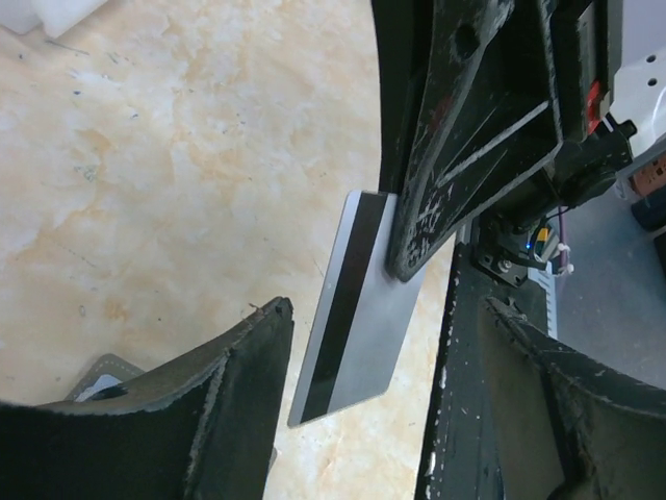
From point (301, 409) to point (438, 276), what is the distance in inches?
10.10

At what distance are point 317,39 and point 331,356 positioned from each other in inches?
16.16

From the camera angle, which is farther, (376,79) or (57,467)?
(376,79)

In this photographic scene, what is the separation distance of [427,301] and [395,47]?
25.9 cm

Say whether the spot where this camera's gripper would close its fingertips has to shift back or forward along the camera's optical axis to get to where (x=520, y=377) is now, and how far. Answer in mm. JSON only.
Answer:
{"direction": "back", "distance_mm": 49}

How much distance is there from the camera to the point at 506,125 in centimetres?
14.6

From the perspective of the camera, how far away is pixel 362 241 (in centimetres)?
14.4

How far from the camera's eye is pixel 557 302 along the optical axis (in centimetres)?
45.1

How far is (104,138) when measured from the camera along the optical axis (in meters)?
0.299

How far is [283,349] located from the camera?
0.141 metres

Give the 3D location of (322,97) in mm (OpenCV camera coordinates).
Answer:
(-9, -145, 431)

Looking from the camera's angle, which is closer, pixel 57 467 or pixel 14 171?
pixel 57 467

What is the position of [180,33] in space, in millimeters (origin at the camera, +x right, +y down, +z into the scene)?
(-122, -175, 378)

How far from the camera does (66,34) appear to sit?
1.061ft

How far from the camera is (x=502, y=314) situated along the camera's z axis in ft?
0.396

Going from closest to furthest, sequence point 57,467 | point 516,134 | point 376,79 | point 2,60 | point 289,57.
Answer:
point 57,467, point 516,134, point 2,60, point 289,57, point 376,79

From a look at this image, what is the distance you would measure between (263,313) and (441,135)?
2.90 inches

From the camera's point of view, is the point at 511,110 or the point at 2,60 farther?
the point at 2,60

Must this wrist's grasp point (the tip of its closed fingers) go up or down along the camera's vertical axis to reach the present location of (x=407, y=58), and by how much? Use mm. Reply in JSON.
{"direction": "up", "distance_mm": 78}

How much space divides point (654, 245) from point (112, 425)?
31.67 inches

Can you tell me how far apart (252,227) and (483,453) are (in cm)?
23.2

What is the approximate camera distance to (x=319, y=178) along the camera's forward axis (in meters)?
0.377

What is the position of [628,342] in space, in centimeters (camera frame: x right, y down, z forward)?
(34.1, 10.7, 48.3)

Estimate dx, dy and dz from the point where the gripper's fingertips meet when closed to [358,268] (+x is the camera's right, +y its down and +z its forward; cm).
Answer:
(-0.8, -1.3, -0.1)

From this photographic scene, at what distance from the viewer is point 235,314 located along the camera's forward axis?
28.3cm

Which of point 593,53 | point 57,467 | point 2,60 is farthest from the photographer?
point 2,60

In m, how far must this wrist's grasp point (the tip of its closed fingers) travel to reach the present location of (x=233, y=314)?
0.156
